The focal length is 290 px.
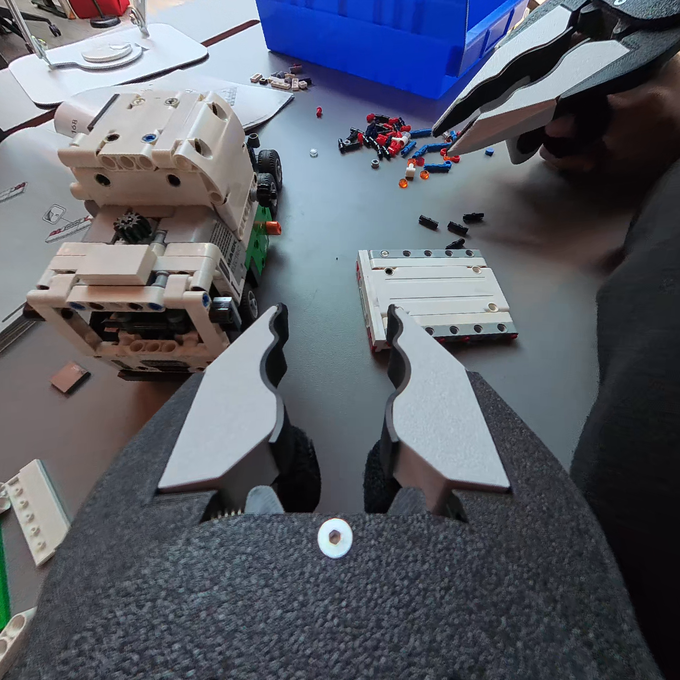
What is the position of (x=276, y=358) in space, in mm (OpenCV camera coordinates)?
(-23, 7, 102)

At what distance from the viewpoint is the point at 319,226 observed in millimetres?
237

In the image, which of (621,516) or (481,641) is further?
(621,516)

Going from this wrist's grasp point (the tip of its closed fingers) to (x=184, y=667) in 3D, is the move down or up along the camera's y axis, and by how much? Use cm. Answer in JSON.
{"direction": "down", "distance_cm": 5.7}

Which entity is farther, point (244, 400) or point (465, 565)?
point (244, 400)

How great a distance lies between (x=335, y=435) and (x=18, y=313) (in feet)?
0.735

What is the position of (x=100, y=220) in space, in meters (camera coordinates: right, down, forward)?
(-0.113, -0.057, 0.135)

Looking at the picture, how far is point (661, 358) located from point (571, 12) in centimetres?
23.3

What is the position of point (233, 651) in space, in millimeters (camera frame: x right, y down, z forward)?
(-14, 42, 38)

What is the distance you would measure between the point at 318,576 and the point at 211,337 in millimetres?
108

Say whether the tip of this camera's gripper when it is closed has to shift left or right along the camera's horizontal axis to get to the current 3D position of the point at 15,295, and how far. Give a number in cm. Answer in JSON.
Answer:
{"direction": "left", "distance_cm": 22.7}

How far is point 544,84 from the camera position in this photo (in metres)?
0.181

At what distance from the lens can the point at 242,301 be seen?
0.168 metres

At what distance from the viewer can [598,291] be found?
19.6 cm

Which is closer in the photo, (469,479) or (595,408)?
(469,479)

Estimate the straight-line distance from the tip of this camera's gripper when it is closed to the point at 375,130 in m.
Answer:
0.251

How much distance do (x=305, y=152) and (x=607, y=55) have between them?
0.746 feet

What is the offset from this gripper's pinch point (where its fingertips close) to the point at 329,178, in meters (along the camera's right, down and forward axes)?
(-0.009, -0.136, 0.114)

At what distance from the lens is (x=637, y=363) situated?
0.126 metres

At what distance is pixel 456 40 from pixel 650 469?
1.258ft

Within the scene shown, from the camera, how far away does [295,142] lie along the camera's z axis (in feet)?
0.969

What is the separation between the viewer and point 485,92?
0.207 m

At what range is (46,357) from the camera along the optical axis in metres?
0.183

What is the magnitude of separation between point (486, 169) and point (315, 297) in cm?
21.4

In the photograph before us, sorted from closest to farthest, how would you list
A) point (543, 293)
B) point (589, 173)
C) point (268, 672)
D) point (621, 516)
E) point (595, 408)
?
point (268, 672) < point (621, 516) < point (595, 408) < point (543, 293) < point (589, 173)

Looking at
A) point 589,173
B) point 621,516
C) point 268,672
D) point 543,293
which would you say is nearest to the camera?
point 268,672

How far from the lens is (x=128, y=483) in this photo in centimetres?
6.2
